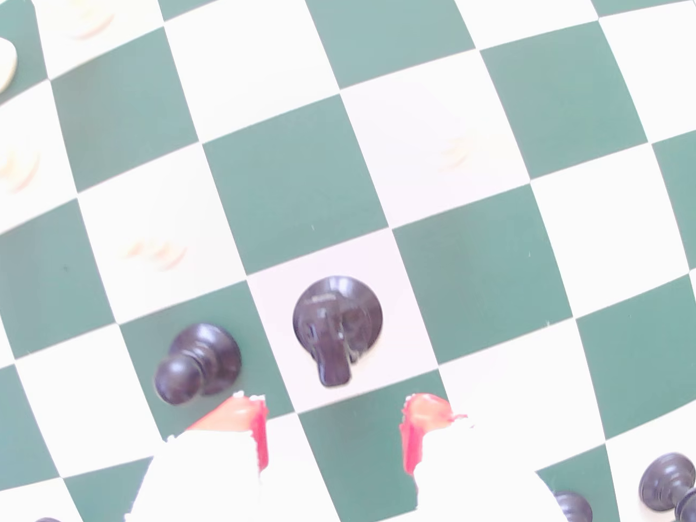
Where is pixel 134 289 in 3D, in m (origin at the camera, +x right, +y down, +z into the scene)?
(-0.055, 0.007, 0.166)

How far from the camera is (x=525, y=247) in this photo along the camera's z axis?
0.533ft

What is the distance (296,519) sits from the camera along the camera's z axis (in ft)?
0.549

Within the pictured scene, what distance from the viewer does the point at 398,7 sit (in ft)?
0.530

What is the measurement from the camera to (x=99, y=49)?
0.164 meters

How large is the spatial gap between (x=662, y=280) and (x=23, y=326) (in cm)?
17.7

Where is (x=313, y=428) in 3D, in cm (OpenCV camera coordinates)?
(-0.9, 4.3, 16.6)

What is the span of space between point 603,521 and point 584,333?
0.057 m

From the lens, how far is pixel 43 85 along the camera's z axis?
16.5cm

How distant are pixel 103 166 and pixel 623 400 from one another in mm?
153

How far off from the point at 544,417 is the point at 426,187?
0.067m

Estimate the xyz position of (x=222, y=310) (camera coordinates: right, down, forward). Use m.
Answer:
(-0.032, 0.012, 0.165)

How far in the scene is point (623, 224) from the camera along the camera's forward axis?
0.161 meters

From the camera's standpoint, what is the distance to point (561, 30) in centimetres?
16.0

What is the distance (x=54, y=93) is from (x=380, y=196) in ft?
0.315

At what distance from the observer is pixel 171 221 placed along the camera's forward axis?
0.542ft

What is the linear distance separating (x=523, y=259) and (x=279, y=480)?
8.5 cm

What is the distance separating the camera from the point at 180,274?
0.543ft
